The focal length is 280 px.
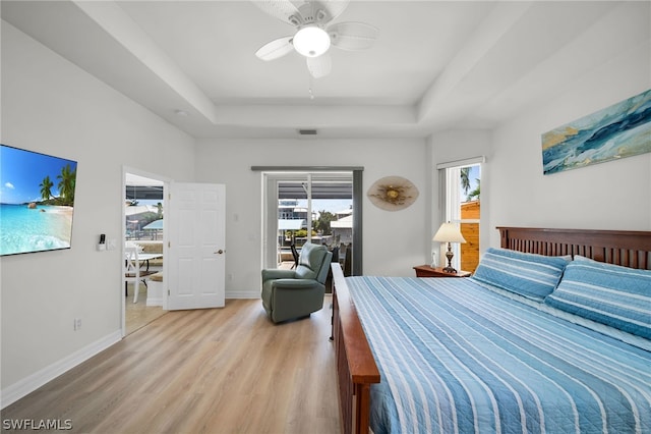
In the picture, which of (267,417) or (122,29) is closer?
(267,417)

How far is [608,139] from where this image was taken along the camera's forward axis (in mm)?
2275

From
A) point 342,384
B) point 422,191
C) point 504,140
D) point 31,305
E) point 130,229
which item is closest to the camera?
point 342,384

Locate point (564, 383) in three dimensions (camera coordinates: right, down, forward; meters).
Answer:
(0.96, 0.67, 1.12)

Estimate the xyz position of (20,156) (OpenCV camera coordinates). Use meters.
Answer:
(-2.16, -0.43, 1.98)

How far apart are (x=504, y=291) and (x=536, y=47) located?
1.98 m

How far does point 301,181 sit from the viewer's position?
510cm

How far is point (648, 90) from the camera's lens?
6.56ft

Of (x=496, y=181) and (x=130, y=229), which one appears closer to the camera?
(x=496, y=181)

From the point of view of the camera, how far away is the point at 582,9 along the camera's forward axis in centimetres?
175

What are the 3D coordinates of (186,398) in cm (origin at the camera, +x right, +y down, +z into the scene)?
(-102, 133, 204)

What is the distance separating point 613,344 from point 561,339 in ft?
0.75

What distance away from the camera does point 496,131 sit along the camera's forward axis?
12.8 feet

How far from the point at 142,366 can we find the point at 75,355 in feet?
1.98

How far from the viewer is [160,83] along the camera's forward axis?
2818 millimetres

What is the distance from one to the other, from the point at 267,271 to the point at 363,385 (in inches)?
123

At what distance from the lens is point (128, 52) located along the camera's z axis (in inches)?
91.0

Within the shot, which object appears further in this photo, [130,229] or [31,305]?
[130,229]

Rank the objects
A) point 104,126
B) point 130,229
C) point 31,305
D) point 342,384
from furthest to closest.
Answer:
point 130,229 > point 104,126 > point 31,305 > point 342,384

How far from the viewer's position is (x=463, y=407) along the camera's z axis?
3.39 ft

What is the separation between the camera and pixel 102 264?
112 inches

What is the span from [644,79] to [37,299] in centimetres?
488

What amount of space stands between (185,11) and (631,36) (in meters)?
3.34
